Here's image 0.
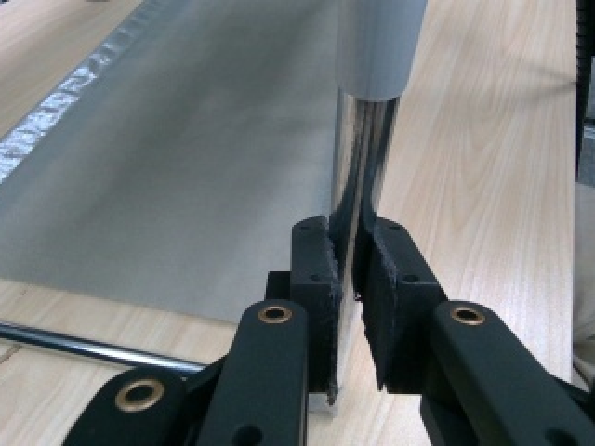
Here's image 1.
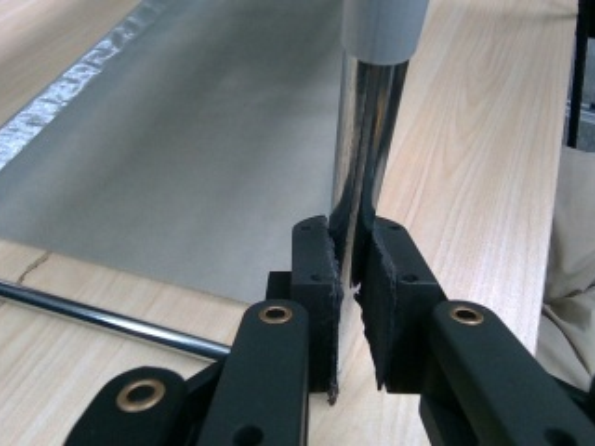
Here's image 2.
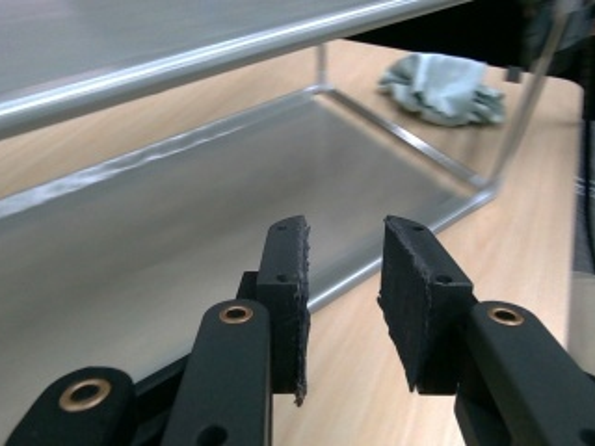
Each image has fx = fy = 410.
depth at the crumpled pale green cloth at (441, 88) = 47.7 centimetres.
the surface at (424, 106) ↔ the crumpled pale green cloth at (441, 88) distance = 3.6 centimetres.
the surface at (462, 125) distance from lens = 45.8 centimetres.
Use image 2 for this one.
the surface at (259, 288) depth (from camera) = 7.7 centimetres.
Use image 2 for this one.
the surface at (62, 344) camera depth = 28.5 centimetres.
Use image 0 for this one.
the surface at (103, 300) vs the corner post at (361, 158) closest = The corner post at (361, 158).
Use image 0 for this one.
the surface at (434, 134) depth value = 31.2 centimetres.
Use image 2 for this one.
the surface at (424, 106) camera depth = 46.8 centimetres.
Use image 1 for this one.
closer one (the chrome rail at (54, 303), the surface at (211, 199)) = The chrome rail at (54, 303).
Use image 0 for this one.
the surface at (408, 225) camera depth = 25.8 centimetres.
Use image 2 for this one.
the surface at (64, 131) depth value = 47.8 centimetres.
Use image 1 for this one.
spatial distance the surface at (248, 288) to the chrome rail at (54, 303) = 10.4 centimetres.
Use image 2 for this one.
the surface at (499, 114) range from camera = 46.5 centimetres.
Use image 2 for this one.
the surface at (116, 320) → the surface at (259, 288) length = 25.9 centimetres.
